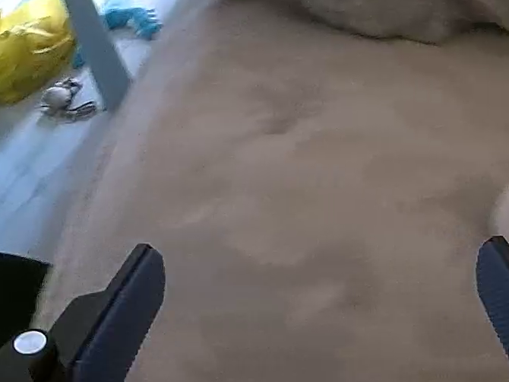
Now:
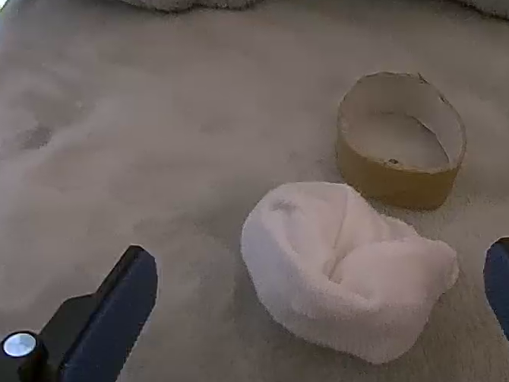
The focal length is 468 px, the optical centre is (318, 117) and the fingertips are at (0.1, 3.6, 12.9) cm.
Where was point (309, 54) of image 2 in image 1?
[498, 87]
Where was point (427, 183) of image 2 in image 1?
out of view
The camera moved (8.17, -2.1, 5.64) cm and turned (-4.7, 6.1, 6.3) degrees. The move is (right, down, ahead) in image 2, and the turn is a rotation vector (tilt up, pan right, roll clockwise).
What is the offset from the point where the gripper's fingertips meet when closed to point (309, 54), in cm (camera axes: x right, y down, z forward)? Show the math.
In image 1: (498, 87)
Lens distortion: too large to triangulate
Depth ~ 22.2 cm
Right of the camera = (x - centre x) * depth / focal length = (309 - 318) * 22.2 / 468 = -0.4 cm
Down from the camera = (y - centre y) * depth / focal length = (54 - 117) * 22.2 / 468 = -3.0 cm
From the fingertips = (right, down, depth) - fingertips = (-0.4, -3.0, 22.2) - (0.1, 3.6, 12.9) = (-0.5, -6.6, 9.3) cm
If I closed now, would that point be between the fingertips? no
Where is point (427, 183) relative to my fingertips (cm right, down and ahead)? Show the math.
In image 1: out of view, so can't triangulate
Depth ~ 15.3 cm
Right of the camera = (x - centre x) * depth / focal length = (427 - 318) * 15.3 / 468 = 3.6 cm
Down from the camera = (y - centre y) * depth / focal length = (183 - 117) * 15.3 / 468 = 2.2 cm
From the fingertips = (right, down, depth) - fingertips = (3.6, 2.2, 15.3) - (0.1, 3.6, 12.9) = (3.5, -1.4, 2.4) cm
If I closed now, would that point be between the fingertips? no
